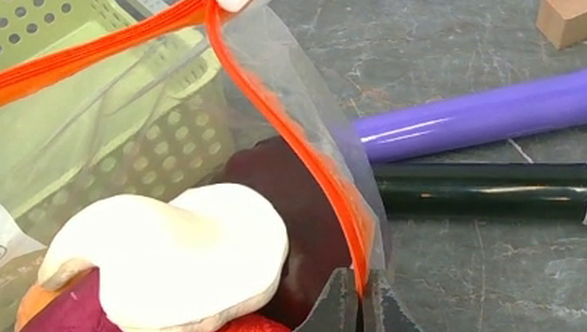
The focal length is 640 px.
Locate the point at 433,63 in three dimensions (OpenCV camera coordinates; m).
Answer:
(0.103, -0.074, 0.458)

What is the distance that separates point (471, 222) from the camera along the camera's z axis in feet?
1.246

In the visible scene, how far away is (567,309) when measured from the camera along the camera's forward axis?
339mm

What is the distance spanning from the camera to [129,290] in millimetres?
193

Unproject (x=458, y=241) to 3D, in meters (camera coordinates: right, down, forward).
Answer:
(0.101, 0.046, 0.374)

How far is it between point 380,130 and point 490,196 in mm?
81

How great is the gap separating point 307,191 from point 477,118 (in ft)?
0.662

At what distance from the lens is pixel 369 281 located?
131 millimetres

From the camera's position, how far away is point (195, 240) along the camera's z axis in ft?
0.664

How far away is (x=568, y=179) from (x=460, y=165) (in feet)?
0.206

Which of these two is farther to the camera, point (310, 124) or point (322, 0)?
point (322, 0)

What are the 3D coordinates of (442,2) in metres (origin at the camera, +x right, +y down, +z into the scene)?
(0.118, -0.127, 0.494)

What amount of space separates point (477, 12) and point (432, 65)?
65mm

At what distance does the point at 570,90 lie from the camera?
0.382 meters

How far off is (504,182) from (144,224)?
226mm

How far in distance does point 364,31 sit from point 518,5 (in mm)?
121

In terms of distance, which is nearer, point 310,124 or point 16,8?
point 310,124

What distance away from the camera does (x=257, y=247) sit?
0.668ft

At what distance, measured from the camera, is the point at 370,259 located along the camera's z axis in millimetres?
137

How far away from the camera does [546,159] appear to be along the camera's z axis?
39.7 centimetres
